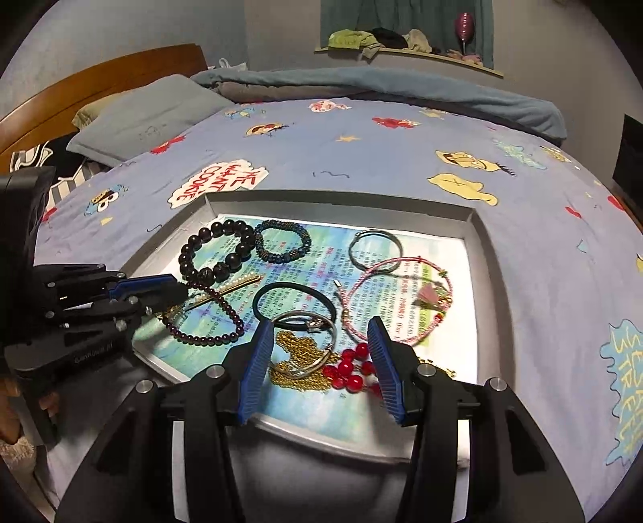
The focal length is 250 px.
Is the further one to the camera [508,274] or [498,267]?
[508,274]

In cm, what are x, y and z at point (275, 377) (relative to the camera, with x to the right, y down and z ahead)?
(-2.5, 6.6, 13.2)

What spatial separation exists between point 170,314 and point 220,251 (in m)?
0.081

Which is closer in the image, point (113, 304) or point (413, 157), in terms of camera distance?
point (113, 304)

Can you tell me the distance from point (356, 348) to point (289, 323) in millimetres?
47

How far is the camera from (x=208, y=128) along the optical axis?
0.634 metres

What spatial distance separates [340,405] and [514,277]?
175 mm

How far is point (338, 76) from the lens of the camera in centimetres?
81.7

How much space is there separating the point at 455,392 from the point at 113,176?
0.751m

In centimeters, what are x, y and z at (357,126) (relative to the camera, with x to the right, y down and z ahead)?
(9.3, -33.0, 52.7)

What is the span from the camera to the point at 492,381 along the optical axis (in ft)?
0.209

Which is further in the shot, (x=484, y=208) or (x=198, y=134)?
(x=198, y=134)

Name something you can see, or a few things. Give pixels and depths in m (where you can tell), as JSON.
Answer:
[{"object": "silver bangle", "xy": [318, 322]}, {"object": "wooden headboard", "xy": [101, 81]}, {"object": "black bead bracelet", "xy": [189, 250]}, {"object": "gold chain", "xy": [299, 354]}, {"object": "pink cord bracelet", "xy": [402, 306]}, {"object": "blue cartoon-print bedsheet", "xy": [382, 153], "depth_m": 0.377}]

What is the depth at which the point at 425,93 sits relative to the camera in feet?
2.459

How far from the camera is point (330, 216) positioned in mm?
233

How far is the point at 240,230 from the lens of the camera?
23.7 centimetres

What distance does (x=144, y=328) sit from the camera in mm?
164

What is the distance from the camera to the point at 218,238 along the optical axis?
24.3cm
